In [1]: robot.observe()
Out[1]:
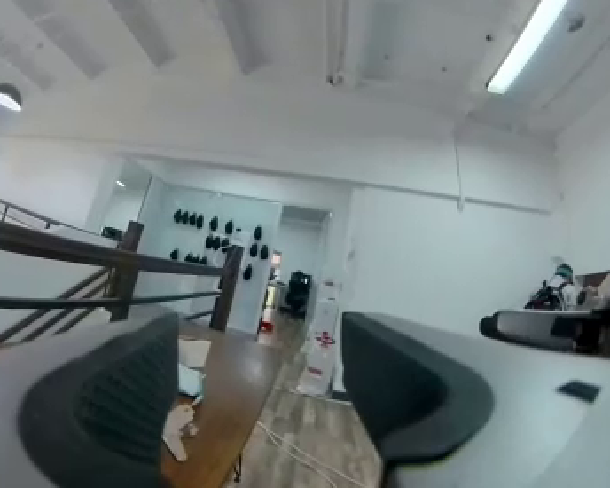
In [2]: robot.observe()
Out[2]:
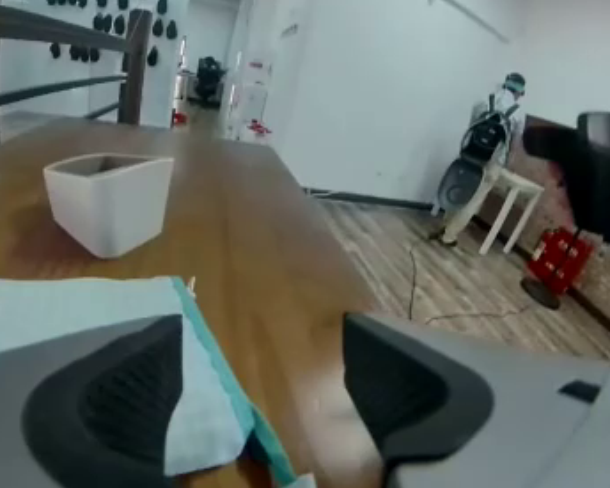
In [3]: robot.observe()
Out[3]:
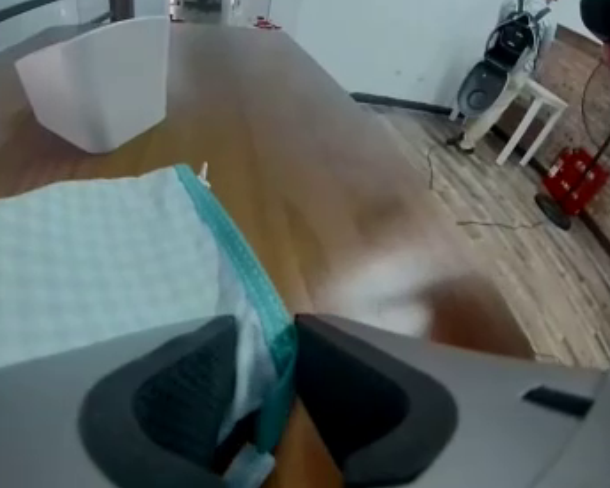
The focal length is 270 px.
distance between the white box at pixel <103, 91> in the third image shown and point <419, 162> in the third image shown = 1.95 m
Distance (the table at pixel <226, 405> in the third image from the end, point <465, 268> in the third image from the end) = 2.64 m
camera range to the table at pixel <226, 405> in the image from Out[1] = 0.63 m
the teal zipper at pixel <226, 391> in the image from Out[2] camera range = 0.15 m
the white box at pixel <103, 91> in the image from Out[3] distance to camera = 0.12 m
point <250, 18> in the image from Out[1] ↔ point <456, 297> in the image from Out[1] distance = 3.61 m
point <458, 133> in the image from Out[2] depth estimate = 2.54 m
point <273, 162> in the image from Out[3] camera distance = 0.19 m
